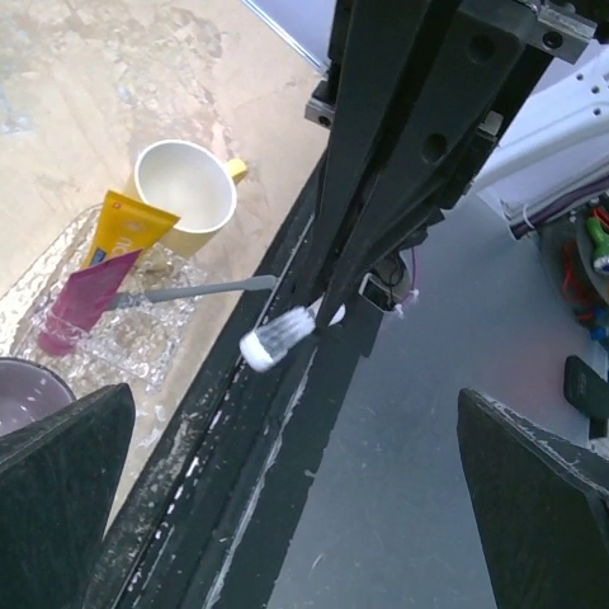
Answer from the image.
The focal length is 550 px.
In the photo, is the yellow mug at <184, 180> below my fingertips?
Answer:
No.
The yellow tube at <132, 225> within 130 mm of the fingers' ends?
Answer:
No.
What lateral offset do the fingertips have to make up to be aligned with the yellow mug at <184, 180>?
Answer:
Left by 4.3 in.
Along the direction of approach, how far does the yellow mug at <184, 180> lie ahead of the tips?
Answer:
12.2 in.
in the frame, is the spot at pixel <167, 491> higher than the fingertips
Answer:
No.
